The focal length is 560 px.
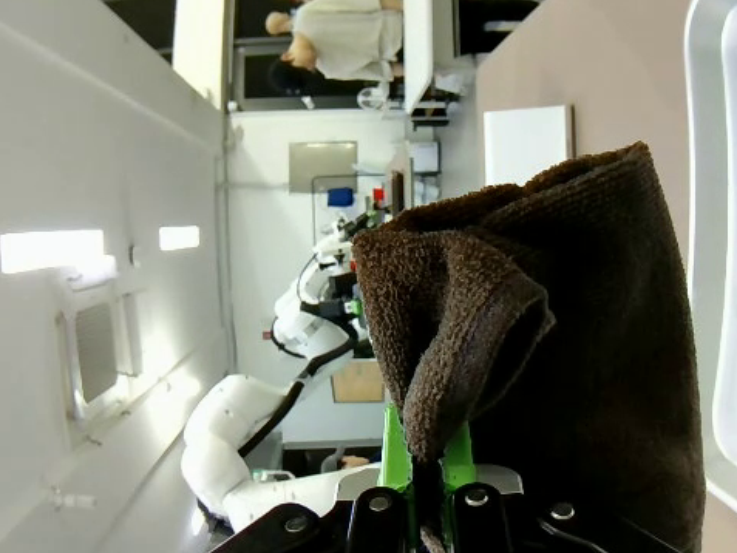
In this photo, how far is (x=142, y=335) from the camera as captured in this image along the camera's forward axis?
3.747 meters

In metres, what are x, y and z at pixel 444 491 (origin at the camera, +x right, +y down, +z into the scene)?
(0.015, 0.044, 0.110)

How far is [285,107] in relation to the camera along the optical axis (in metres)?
5.741

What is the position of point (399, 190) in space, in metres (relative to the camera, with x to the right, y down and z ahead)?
(0.135, -0.381, 2.490)

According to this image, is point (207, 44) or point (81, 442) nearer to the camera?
point (81, 442)

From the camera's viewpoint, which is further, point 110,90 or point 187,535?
point 187,535

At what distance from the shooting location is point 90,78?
2972 mm

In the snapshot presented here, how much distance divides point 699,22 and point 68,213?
3105 mm

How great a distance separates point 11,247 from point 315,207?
3.831 metres

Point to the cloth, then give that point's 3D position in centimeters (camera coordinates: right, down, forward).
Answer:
(575,335), at (5.0, 1.4, 12.9)

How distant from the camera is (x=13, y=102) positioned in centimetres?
218.6

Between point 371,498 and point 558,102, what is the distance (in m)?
0.673

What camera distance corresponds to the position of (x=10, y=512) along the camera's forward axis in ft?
6.372

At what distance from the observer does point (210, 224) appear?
18.266 ft

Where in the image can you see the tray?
(700, 198)

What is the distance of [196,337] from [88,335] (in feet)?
6.511

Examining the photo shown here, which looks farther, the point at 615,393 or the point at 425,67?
the point at 425,67

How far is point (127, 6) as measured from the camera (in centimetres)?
526.6

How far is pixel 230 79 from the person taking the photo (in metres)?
5.733
